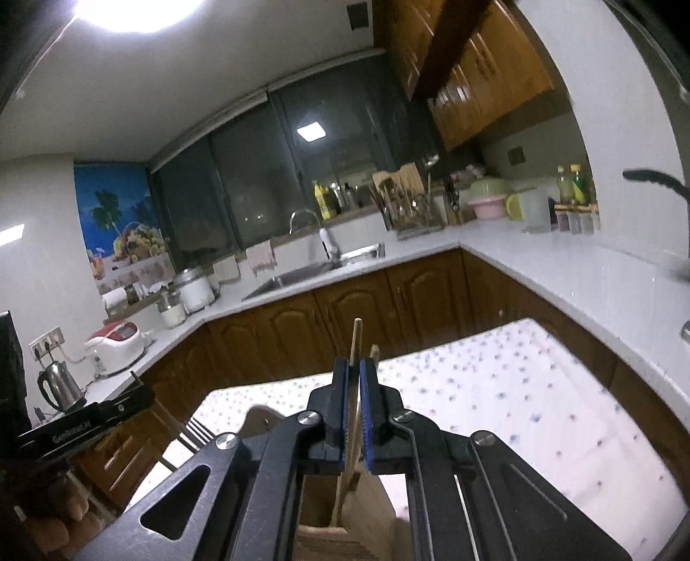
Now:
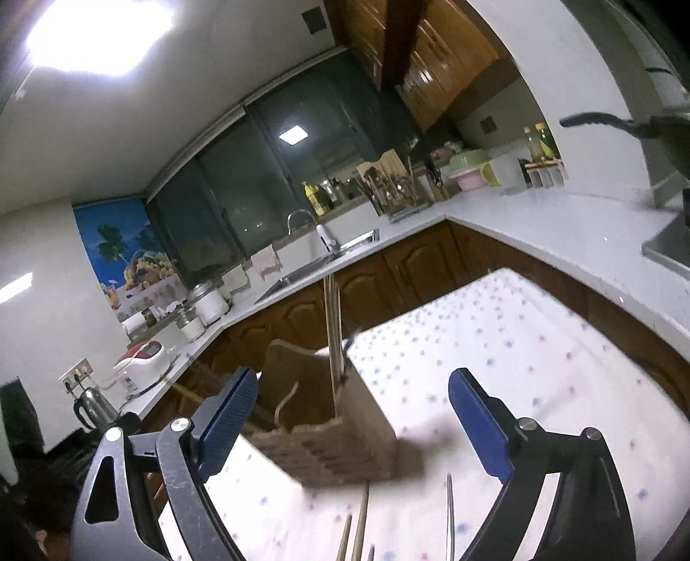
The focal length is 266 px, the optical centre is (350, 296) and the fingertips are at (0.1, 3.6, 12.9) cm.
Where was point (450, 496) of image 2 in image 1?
out of view
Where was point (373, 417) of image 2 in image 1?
[378, 509]
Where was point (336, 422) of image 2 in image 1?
[338, 531]
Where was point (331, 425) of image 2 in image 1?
[331, 531]
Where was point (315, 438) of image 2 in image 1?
[308, 536]
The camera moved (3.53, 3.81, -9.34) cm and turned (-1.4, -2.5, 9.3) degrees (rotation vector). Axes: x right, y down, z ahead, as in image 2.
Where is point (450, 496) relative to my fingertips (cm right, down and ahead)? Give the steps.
In image 1: out of view, so can't triangulate
Depth ≈ 19.5 cm
Right of the camera ≈ 9.9 cm
Down from the camera ≈ 19.9 cm
From the fingertips = (right, down, depth) - fingertips = (9.9, 19.9, 19.5) - (0.1, 3.6, 12.9) = (9.8, 16.3, 6.6) cm
Between the fingers? no
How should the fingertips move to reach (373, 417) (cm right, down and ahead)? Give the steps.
In image 1: (378, 509)
Lens distortion: too large to triangulate
Depth ≈ 26.4 cm
Right of the camera ≈ 2.5 cm
Down from the camera ≈ 13.0 cm
From the fingertips = (right, down, depth) - fingertips = (2.5, 13.0, 26.4) - (0.1, 3.6, 12.9) = (2.4, 9.4, 13.5) cm
Between the fingers? no
